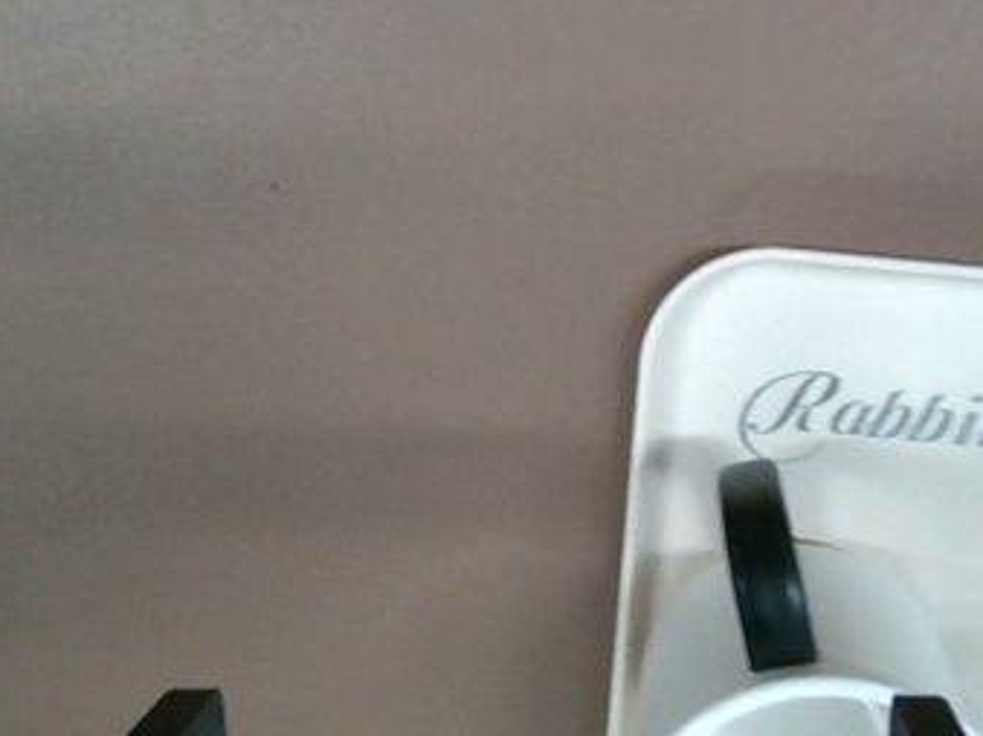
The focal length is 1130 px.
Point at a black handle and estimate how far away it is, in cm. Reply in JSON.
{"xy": [772, 569], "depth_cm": 25.2}
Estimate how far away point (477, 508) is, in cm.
33.0
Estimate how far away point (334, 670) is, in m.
0.34
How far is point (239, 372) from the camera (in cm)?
32.4
